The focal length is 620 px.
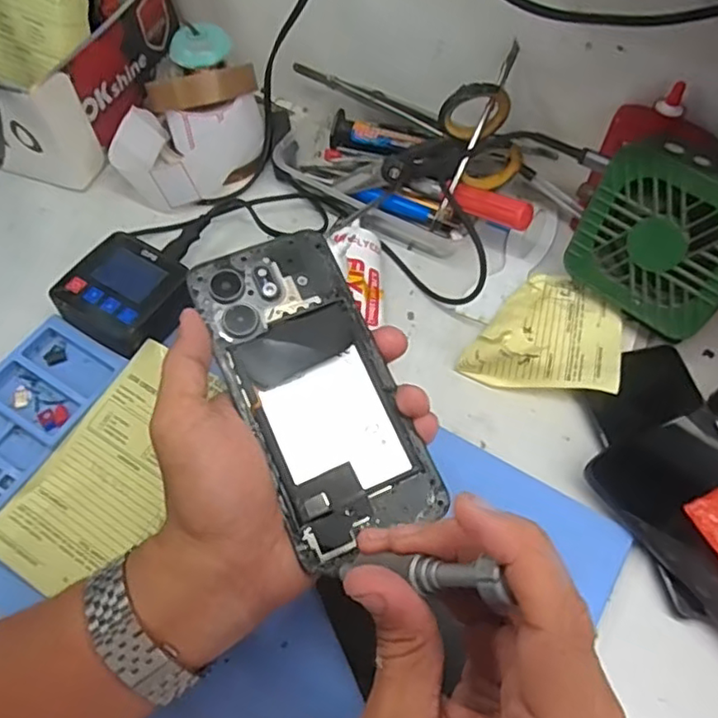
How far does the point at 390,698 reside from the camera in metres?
0.21

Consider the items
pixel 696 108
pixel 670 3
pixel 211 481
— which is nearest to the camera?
pixel 211 481

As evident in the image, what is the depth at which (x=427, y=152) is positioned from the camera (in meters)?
0.44

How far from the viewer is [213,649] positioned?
0.890ft

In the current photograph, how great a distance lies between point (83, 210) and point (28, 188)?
0.160 ft

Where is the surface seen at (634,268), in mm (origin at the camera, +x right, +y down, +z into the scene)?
(172, -57, 391)

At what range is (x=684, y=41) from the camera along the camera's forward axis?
0.36 m

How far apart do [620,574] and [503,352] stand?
14.0cm

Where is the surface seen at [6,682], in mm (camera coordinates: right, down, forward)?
(-147, 135, 261)

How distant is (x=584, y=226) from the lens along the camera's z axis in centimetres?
40.0

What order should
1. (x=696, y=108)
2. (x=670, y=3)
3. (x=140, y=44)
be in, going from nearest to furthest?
(x=670, y=3), (x=696, y=108), (x=140, y=44)

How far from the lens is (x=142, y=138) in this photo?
0.48 m

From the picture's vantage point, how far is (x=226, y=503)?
0.844 ft

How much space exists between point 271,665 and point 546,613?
189 millimetres

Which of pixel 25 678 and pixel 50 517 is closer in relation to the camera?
pixel 25 678

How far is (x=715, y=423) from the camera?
382 mm

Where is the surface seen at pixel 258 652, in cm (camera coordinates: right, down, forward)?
(-5.2, 15.2, 32.2)

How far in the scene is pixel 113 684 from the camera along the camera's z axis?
26.0 centimetres

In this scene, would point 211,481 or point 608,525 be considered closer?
point 211,481

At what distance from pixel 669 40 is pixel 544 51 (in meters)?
0.08

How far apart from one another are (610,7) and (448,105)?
10.9 cm

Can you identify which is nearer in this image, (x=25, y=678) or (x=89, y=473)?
(x=25, y=678)

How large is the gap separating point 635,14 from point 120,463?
395 millimetres
